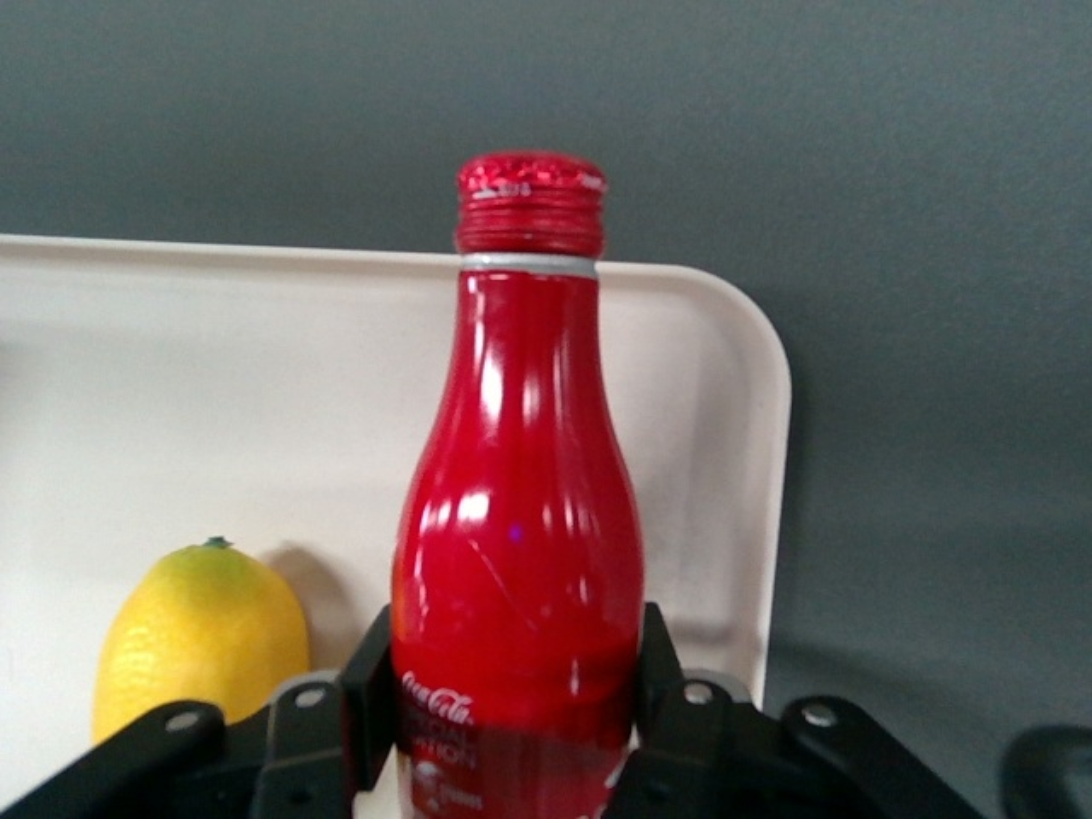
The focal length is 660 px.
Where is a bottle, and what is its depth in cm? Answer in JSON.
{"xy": [517, 575], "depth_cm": 11.2}
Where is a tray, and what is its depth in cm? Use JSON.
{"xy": [198, 391], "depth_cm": 22.6}
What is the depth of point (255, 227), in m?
0.227
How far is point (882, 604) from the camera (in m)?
0.181
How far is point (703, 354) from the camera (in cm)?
19.4
